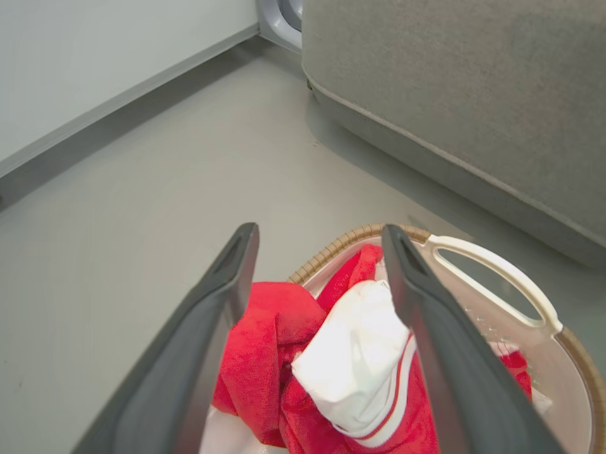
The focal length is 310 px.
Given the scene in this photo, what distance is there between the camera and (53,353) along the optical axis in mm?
369

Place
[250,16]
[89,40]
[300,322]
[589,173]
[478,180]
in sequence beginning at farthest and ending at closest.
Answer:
[250,16] > [89,40] > [478,180] > [589,173] > [300,322]

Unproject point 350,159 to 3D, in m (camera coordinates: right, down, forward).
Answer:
(0.081, -0.115, 0.521)

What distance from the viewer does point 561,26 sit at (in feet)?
0.720

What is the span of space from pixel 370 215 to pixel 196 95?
1.358ft

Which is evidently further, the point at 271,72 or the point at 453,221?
the point at 271,72

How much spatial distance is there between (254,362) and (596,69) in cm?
33.8

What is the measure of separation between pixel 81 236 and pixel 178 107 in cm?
28.9

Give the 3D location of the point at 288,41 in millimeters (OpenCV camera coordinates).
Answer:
(-27, -345, 576)

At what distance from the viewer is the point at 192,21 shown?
55.4cm

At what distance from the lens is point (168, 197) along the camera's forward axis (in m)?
0.486

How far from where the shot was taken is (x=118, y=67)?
1.666ft

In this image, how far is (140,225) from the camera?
46.0 cm

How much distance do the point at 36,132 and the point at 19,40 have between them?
0.133 metres

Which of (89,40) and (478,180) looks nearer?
(478,180)

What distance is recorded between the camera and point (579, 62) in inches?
8.82

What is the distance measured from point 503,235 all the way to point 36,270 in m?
0.677

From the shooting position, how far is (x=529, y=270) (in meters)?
0.418

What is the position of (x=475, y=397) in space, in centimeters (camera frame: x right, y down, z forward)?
(3.5, 3.5, 5.9)

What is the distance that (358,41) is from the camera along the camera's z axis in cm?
34.0

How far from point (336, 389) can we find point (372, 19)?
1.135 ft

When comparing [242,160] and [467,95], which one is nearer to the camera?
[467,95]

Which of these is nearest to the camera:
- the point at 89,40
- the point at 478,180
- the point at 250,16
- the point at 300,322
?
the point at 300,322
